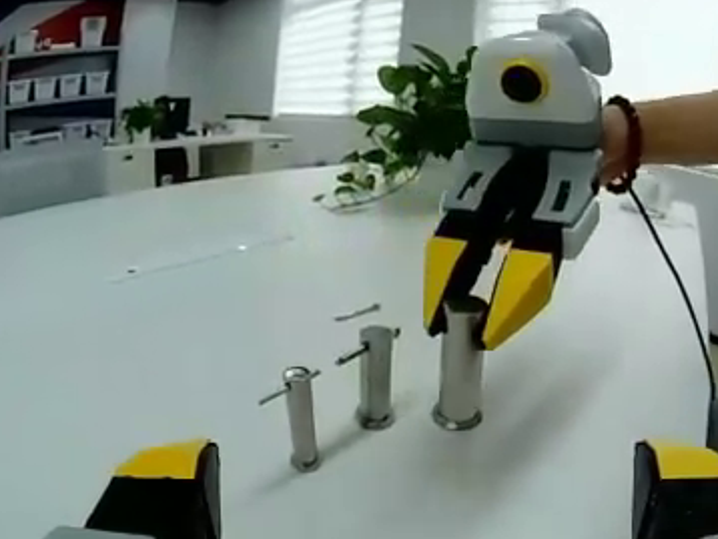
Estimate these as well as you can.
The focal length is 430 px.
Query: I want to know how far the point at <440, 241> is from the camera. [m]
Result: 0.20 m
Query: Could you figure out which of the point at <530, 415> and the point at <213, 53> is farther away?
Result: The point at <213, 53>
Query: Checking: how far is the point at <366, 79> from my camera right now? [m]
Result: 3.28 m
